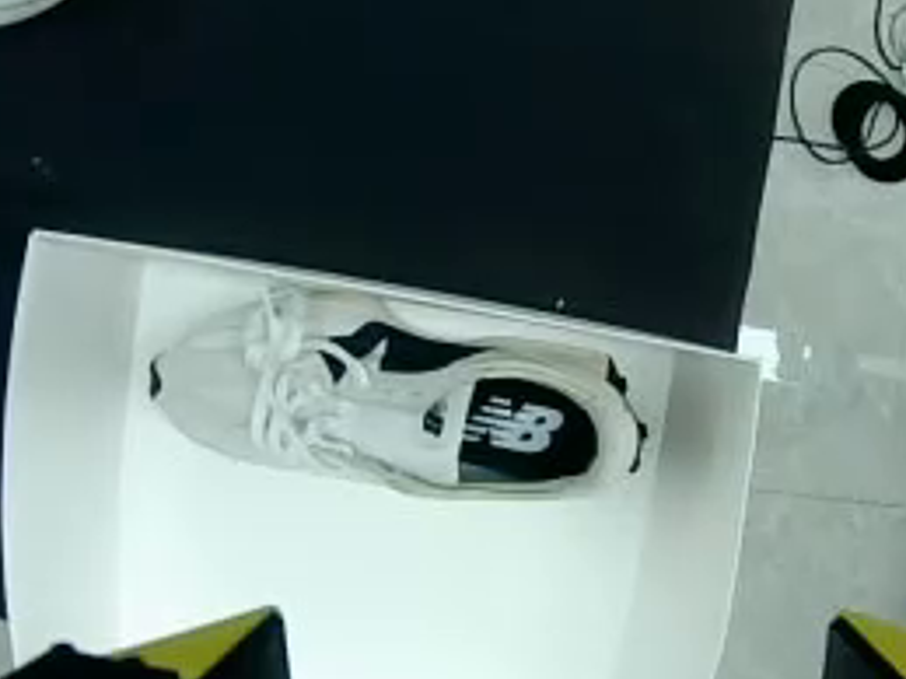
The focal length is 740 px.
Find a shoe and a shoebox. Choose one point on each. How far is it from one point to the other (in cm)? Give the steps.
Shoe: at (302, 379), depth ≈ 38.3 cm
Shoebox: at (505, 663), depth ≈ 48.1 cm
Gap in the image plane ≈ 22.3 cm
Depth gap = 48.1 − 38.3 = 9.8 cm
Straight-line distance = √(gap in the image plane² + depth gap²) = √(22.3² + 9.8²) = 24.4 cm
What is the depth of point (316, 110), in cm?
44.8
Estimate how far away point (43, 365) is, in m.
0.335
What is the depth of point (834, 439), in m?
1.301
